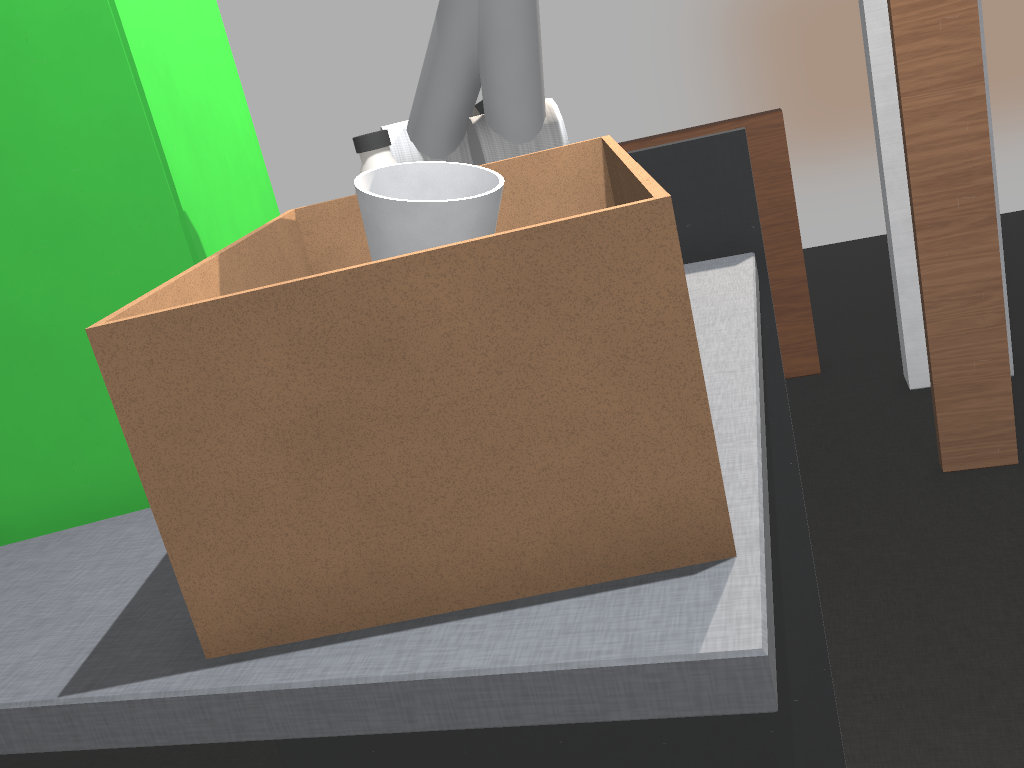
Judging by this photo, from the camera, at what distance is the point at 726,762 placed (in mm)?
1276

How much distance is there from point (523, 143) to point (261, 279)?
12.82 inches

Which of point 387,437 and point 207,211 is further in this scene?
point 207,211

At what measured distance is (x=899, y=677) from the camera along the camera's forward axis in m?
1.737

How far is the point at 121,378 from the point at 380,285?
0.410ft

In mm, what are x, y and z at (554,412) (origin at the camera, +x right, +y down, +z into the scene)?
(19, 13, 449)

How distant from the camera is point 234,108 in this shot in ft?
3.289

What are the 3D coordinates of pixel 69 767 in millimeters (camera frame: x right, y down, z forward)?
(-906, 785, 2065)

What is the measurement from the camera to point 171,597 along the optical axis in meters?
0.569

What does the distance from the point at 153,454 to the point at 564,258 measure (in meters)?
0.207

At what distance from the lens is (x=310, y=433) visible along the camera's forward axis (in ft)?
1.491

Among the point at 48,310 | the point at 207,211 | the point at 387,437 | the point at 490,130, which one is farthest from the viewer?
the point at 490,130

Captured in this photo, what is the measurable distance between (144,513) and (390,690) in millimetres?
347

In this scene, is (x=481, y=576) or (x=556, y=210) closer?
(x=481, y=576)

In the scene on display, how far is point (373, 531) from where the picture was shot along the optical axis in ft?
1.537

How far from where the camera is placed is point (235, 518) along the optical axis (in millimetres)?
468

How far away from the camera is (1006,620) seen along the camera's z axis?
181.8cm

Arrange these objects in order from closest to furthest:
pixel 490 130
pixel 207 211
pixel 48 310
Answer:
pixel 48 310 < pixel 207 211 < pixel 490 130

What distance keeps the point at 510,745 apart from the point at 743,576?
97.9cm

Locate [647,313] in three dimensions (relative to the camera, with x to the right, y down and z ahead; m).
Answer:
(0.058, -0.030, 0.434)

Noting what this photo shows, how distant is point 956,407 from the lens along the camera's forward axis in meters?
2.339

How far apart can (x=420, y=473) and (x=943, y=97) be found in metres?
2.025

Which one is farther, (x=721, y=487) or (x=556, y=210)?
(x=556, y=210)
